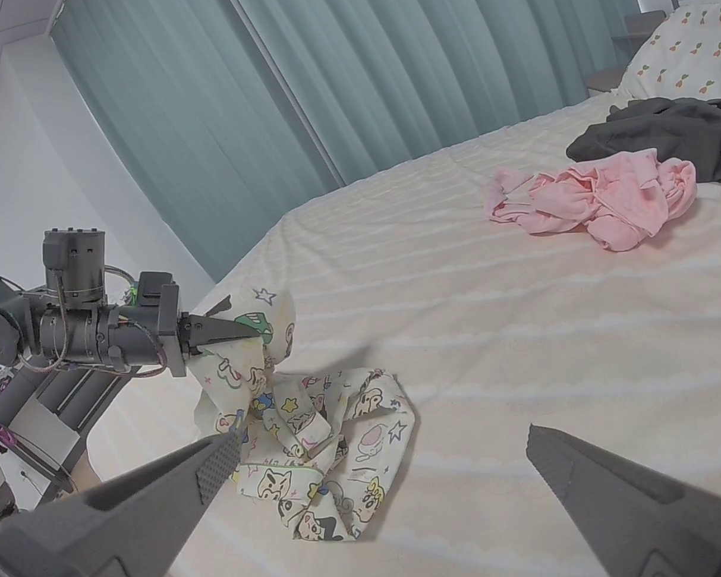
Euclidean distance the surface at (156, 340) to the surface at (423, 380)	288 mm
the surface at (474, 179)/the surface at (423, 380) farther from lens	The surface at (474, 179)
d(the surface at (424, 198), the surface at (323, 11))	1135 mm
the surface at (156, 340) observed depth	250 mm
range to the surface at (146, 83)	1564 mm
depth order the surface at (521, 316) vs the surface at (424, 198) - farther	The surface at (424, 198)
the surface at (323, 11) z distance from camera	1123 mm
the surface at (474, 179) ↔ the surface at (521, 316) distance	527 mm
